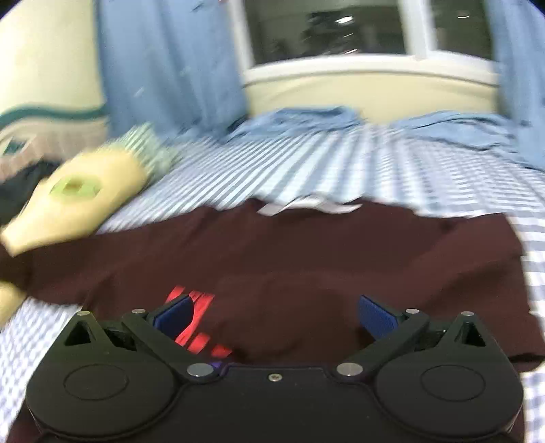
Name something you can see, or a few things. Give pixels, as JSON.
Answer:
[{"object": "lettering", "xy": [200, 311]}]

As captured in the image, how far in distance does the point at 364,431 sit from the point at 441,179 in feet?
1.882

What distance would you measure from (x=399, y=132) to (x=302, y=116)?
15.30 inches

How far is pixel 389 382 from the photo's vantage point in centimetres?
4.8

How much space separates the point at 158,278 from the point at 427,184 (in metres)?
0.524

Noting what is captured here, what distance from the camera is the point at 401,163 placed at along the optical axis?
0.562m

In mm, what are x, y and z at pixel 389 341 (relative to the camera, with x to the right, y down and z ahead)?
(34, 32, 67)

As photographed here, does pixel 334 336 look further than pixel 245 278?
No

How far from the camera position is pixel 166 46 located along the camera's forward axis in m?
0.866

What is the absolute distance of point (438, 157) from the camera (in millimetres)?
575

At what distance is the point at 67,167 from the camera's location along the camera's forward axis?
57.0cm

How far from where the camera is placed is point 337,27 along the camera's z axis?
0.841 meters

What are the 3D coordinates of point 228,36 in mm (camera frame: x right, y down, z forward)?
(-206, -838, 826)

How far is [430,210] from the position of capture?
0.378 m

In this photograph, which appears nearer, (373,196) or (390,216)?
(390,216)

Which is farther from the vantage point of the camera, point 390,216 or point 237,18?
point 237,18

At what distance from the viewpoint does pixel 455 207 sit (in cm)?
37.2

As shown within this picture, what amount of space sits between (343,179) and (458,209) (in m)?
0.251
